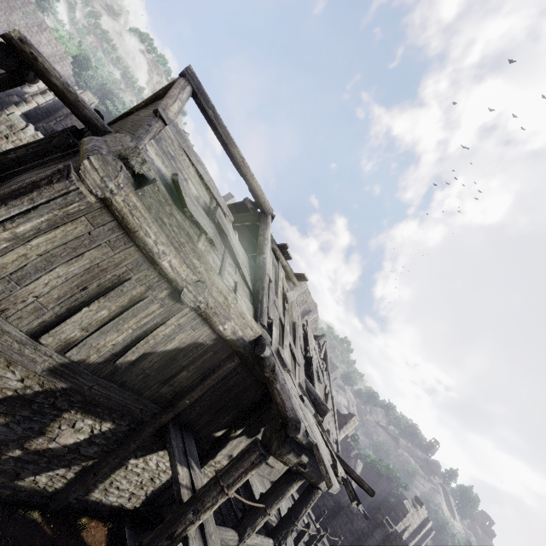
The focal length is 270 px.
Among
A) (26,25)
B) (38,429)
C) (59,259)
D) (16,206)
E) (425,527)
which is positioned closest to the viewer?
(16,206)

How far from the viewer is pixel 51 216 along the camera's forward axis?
3543mm

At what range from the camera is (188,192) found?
5059mm

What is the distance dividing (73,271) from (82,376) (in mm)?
1979

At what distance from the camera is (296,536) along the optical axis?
8984mm

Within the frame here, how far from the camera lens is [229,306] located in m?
6.09

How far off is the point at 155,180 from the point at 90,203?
3.33 ft

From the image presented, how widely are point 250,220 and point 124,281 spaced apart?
269 inches

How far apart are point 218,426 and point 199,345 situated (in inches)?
120

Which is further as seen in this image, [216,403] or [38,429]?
[216,403]

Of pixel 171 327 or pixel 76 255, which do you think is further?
pixel 171 327

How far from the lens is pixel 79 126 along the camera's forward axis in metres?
19.5

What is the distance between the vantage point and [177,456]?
19.1 feet

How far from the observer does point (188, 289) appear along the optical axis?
5.22m

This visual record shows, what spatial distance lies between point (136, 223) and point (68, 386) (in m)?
3.14

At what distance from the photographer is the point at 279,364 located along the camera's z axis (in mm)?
6691

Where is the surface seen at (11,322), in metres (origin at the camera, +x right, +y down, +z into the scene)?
(-3.81, 0.71, 3.97)

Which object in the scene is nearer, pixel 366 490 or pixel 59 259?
pixel 59 259

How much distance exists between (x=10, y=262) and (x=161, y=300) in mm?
2161

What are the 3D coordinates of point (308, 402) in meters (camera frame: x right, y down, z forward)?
(0.98, 3.57, 7.54)

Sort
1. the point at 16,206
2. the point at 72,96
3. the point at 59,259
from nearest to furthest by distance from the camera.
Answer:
the point at 16,206
the point at 59,259
the point at 72,96

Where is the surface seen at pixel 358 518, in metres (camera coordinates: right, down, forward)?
(5.00, 14.29, 15.91)

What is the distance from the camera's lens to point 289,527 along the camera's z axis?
773cm
